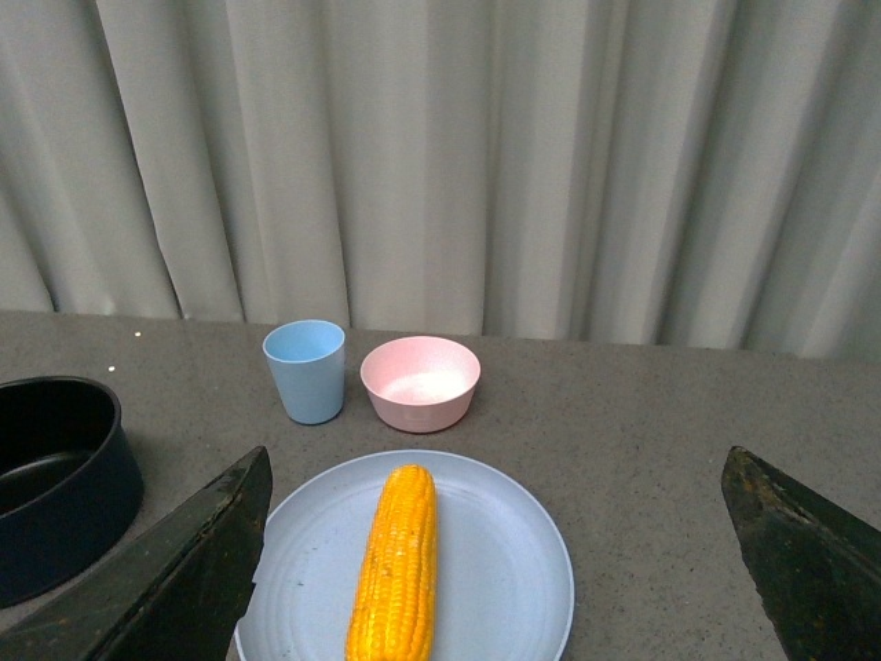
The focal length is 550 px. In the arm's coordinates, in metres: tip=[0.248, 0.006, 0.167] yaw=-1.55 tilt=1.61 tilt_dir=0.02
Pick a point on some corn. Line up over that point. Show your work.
Corn: at (393, 613)
Going straight down, the gripper lands: below the image
Error right in the image ≈ -0.040 m
Error up in the image ≈ 0.129 m
Image right, in the arm's axes = (cos(yaw), sin(yaw)) = (cos(-1.55), sin(-1.55)) = (0.021, -1.000)
Image up, in the arm's axes = (-sin(yaw), cos(yaw)) = (1.000, 0.021)
Move = error right × image right + error up × image up = -0.040 × (0.021, -1.000) + 0.129 × (1.000, 0.021) = (0.128, 0.043) m
Target = tip + move = (0.248, 0.006) + (0.128, 0.043) = (0.376, 0.049) m
Distance to move = √(0.128² + 0.043²) = 0.135 m
Already lined up (within 0.02 m)? 0.135 ≥ 0.02, so no
